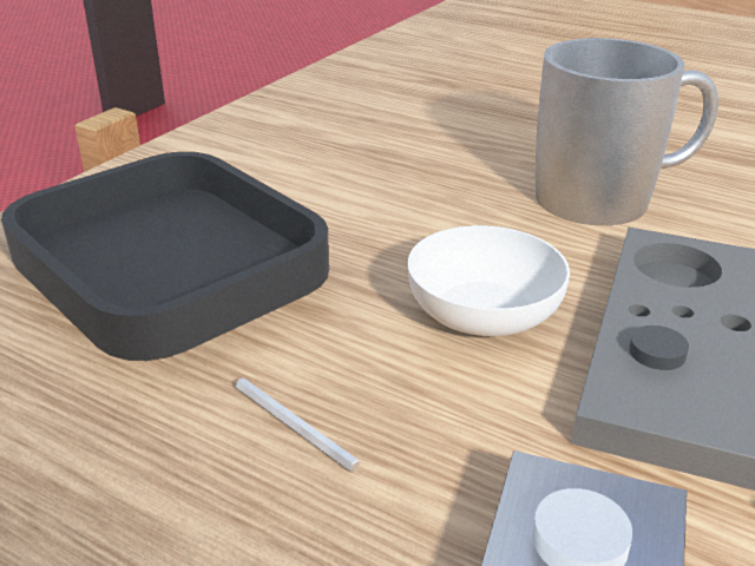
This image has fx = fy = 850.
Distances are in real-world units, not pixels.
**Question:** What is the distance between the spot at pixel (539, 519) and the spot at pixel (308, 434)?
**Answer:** 0.122 meters

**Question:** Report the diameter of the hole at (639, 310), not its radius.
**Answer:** 0.012 meters

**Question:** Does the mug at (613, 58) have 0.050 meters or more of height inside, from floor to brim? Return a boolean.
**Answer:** True

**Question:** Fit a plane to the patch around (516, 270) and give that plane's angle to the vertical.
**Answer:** 45°

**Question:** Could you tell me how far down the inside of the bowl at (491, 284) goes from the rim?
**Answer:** 0.029 meters

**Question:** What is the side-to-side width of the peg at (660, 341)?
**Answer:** 0.028 meters

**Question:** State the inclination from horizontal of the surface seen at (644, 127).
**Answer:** 89°

